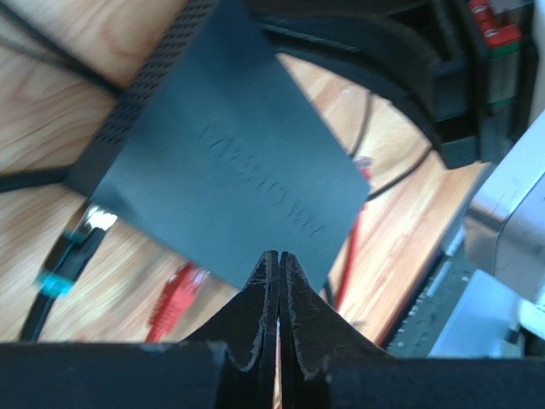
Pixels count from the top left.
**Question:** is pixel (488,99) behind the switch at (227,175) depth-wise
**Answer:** no

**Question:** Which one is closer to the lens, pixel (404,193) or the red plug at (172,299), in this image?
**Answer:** Should be the red plug at (172,299).

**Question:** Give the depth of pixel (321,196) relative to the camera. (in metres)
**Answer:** I'd say 0.251 metres.

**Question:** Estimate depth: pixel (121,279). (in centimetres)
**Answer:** Approximately 20.9 centimetres.

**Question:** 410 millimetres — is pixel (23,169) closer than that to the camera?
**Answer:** yes

